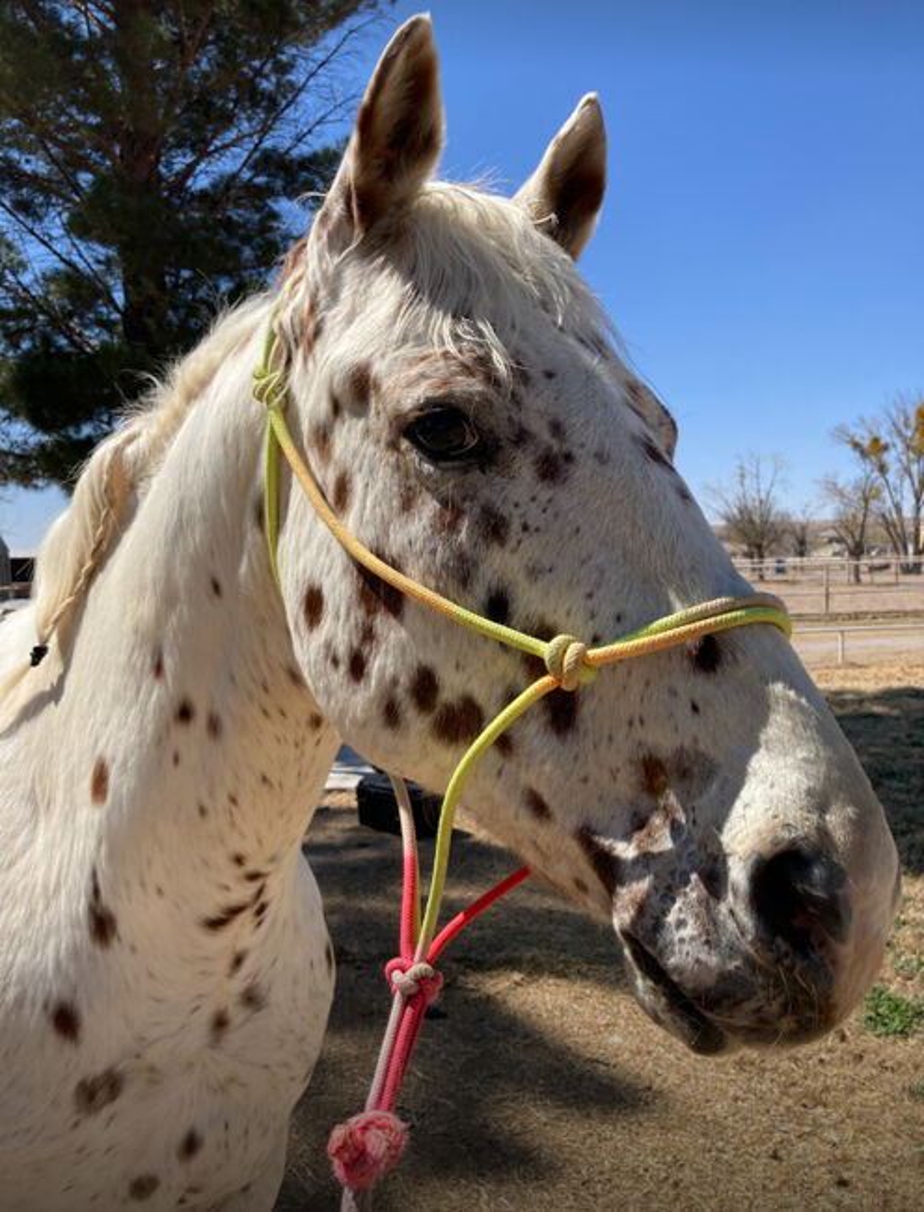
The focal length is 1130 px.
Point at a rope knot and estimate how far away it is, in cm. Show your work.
Location: (366, 1147)
Edge pixels: (338, 1179), (395, 1115)
Span in pixels = √((395 - 338)² + (1179 - 1115)²) = 86 px
Actual span ≈ 5.0 cm
Depth = focal length · actual span / span in pixels = 1130 · 5.0 / 86 = 65.7 cm
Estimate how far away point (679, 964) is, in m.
0.521
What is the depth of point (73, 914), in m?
0.710
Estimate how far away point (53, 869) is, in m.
0.724
